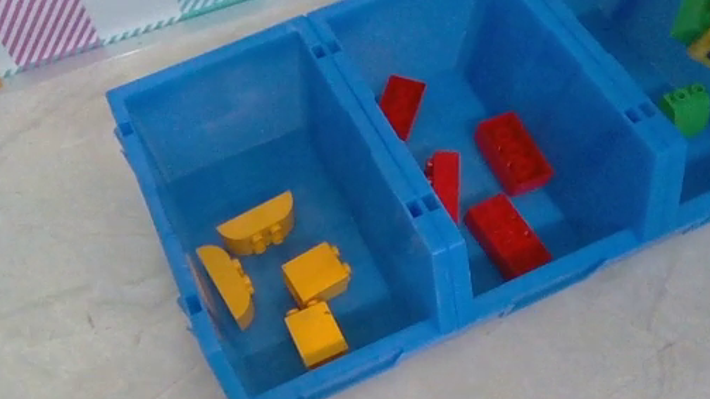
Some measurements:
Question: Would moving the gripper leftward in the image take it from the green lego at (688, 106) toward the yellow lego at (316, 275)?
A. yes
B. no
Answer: A.

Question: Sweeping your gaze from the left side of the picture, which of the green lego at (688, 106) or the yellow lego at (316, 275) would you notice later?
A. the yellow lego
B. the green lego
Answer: B.

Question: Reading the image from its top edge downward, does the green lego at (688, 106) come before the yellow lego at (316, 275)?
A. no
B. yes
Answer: B.

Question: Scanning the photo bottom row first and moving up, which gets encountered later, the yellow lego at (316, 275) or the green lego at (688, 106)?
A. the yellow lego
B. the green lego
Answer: B.

